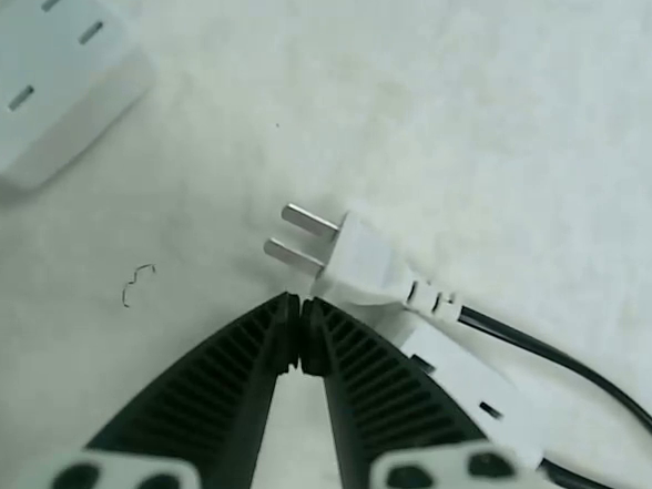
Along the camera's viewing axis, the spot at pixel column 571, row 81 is 148 mm out.
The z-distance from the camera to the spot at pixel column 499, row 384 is 134 mm.
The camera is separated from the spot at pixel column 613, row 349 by 150 mm.
